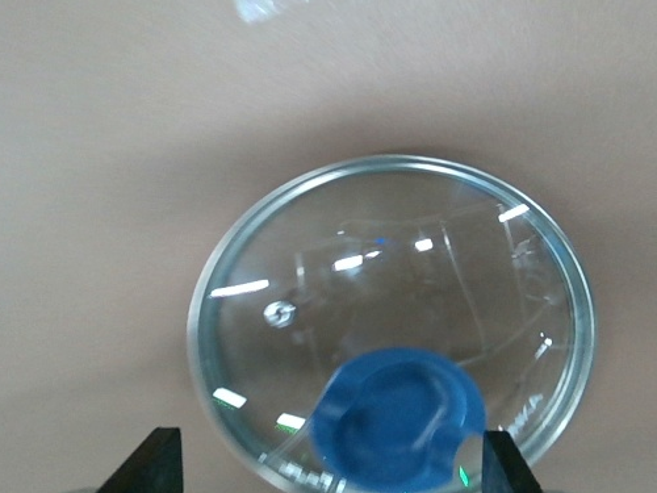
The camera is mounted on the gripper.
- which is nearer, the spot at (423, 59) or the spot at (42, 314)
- Between the spot at (42, 314) and the spot at (423, 59), the nearer to the camera turns out to be the spot at (423, 59).
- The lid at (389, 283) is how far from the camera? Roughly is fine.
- Looking through the camera, the lid at (389, 283) is about 216 millimetres away.
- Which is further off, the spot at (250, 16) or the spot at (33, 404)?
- Measured from the camera, the farther of the spot at (250, 16) and the spot at (33, 404) is the spot at (33, 404).
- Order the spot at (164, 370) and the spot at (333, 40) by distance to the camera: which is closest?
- Between the spot at (164, 370) and the spot at (333, 40), the one closer to the camera is the spot at (333, 40).
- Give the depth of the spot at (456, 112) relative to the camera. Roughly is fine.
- From the viewpoint of this photo, the spot at (456, 112) is 192 millimetres away.
